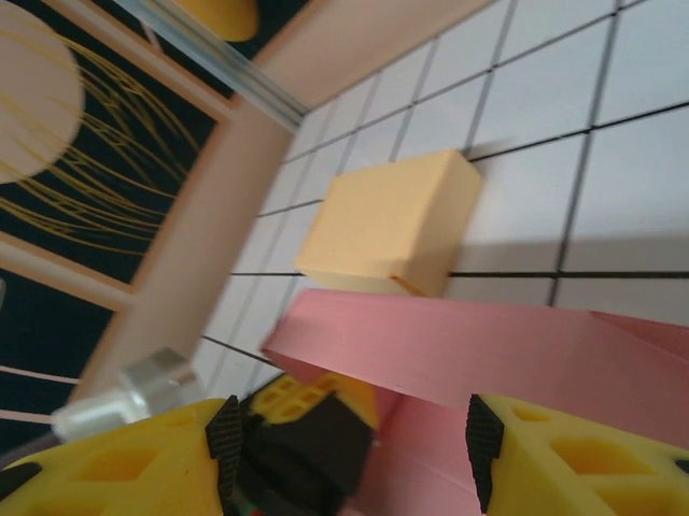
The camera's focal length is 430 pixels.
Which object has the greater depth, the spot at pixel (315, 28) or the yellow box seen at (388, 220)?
The spot at pixel (315, 28)
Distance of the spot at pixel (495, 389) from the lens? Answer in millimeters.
120 mm
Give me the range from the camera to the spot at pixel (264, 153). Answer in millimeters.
759 mm
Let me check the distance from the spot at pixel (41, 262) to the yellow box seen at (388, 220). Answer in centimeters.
51.3 cm
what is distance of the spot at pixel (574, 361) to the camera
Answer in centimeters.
11.1 cm
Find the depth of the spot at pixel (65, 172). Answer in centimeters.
59.1 cm
